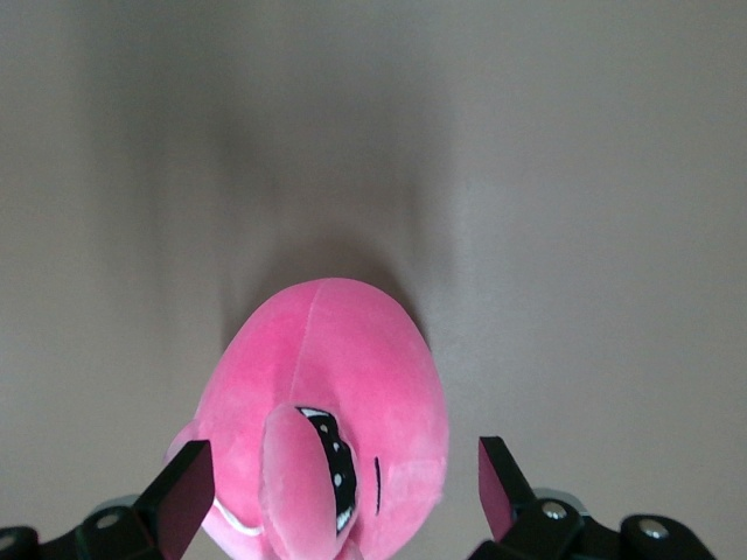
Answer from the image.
Q1. Distance of the pink toy at (320, 414) from the gripper fingertips? Roughly is fine.
A1. The distance separating the pink toy at (320, 414) from the fingertips is 4 centimeters.

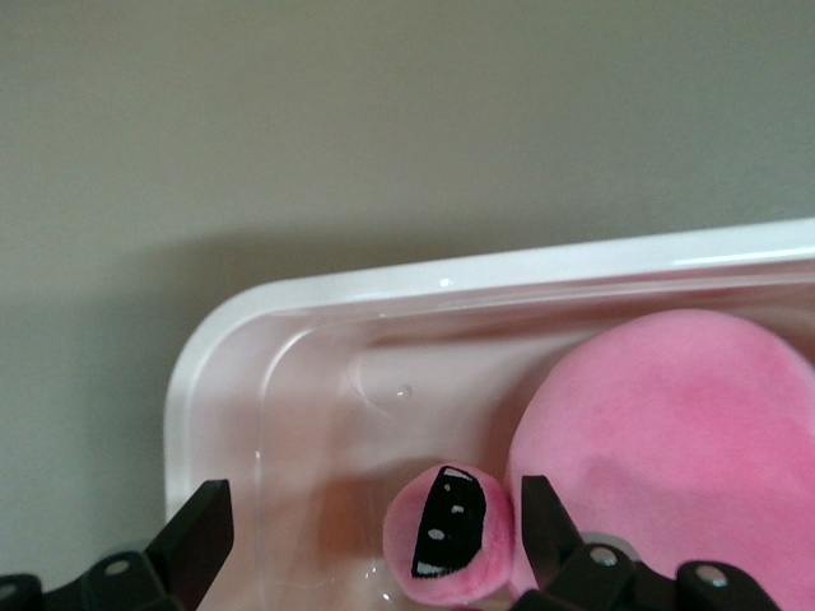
Q2. Distance of the pink toy at (669, 433) from the gripper fingertips? Roughly is fine.
A2. The distance separating the pink toy at (669, 433) from the fingertips is 12 centimeters.

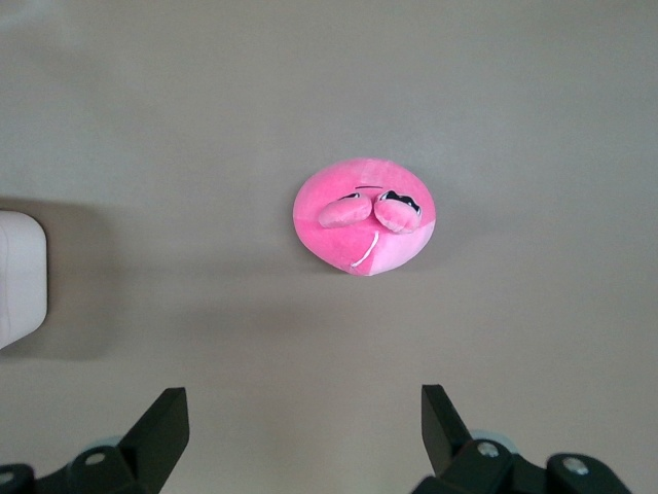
Q3. Distance of the pink toy at (364, 215) from the gripper fingertips? Roughly is fine.
A3. The distance separating the pink toy at (364, 215) from the fingertips is 29 centimeters.

